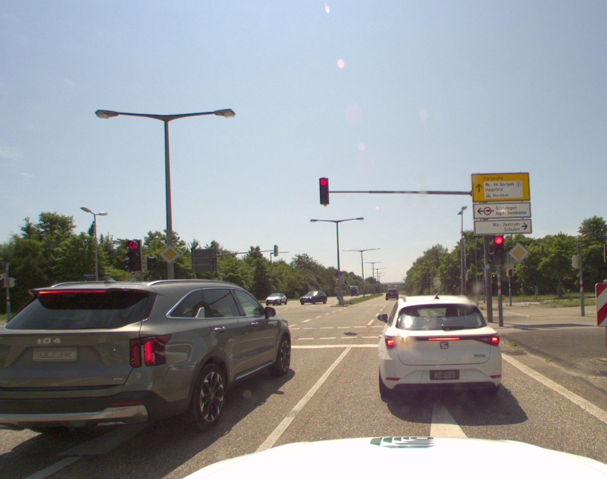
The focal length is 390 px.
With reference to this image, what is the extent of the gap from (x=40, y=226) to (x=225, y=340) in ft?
221

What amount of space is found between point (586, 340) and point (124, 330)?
9.38m

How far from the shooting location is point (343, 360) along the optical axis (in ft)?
27.4

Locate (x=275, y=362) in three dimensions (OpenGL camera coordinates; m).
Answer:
(-0.45, -2.13, -6.93)

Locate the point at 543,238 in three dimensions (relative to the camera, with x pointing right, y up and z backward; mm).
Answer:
(39712, 701, -57851)

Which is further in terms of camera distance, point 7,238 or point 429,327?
point 7,238

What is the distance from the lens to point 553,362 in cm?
641

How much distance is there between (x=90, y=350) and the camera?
13.2ft

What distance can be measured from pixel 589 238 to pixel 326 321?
48145 mm

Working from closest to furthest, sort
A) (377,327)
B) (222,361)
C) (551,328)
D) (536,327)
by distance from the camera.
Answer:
1. (222,361)
2. (551,328)
3. (536,327)
4. (377,327)

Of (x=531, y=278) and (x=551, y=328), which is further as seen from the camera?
(x=531, y=278)

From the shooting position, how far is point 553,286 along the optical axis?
5057cm

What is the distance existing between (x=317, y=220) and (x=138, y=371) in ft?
126

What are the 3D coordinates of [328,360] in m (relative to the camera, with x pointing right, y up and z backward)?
(0.58, -2.62, -8.41)

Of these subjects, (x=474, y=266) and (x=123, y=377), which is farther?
(x=474, y=266)

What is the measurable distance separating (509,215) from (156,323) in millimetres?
15566

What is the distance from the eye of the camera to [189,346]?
4.35 meters

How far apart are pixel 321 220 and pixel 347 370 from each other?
35.0 m

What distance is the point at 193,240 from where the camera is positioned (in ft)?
250

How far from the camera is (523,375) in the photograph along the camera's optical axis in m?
5.57

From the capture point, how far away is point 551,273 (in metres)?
40.5

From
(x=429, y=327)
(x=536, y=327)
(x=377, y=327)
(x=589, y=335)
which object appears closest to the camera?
(x=429, y=327)

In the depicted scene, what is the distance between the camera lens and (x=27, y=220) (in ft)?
200
